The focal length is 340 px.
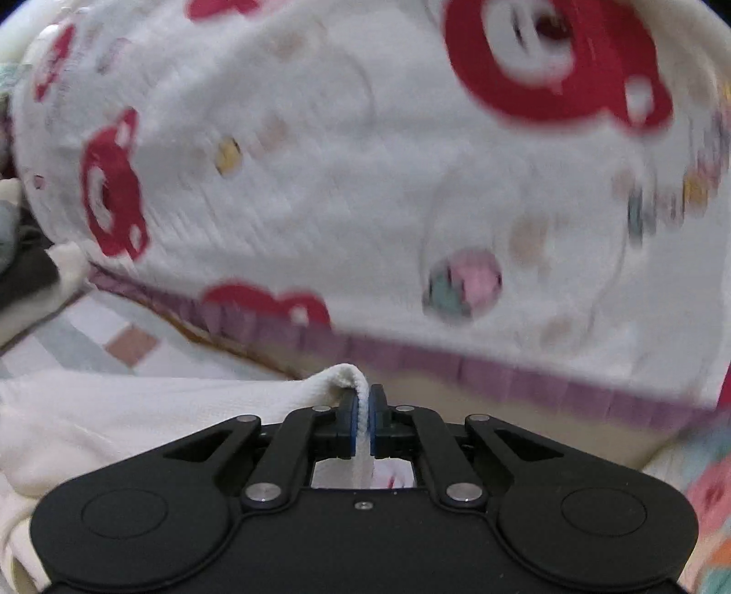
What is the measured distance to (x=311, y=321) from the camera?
37.6 cm

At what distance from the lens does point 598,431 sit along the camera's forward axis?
1.024 ft

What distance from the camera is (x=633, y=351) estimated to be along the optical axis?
0.835ft

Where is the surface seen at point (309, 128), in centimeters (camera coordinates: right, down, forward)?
(-5.0, -17.6, 27.7)

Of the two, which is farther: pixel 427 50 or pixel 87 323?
pixel 87 323

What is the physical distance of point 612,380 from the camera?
270 mm

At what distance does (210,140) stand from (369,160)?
0.614ft

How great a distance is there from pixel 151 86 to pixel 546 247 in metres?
0.495

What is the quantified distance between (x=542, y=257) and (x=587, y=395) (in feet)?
0.493

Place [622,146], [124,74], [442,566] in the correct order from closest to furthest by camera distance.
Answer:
1. [442,566]
2. [622,146]
3. [124,74]

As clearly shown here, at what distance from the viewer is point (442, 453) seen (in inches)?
2.84

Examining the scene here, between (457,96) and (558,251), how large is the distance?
15.6 cm

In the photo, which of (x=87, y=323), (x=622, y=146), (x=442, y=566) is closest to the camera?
(x=442, y=566)

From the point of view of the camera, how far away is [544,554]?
3.7cm

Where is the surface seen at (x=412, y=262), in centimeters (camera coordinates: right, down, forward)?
(4.5, -5.2, 30.8)

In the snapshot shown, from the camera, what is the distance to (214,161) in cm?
32.2

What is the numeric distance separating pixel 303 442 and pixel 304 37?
0.337 meters

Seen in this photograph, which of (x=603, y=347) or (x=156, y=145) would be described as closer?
(x=603, y=347)

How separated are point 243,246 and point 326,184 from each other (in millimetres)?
125

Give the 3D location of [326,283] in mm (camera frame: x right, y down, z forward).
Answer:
(-39, -36, 348)

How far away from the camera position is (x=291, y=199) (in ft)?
1.033

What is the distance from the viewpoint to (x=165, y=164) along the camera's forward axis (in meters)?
0.343

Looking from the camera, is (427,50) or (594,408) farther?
(594,408)
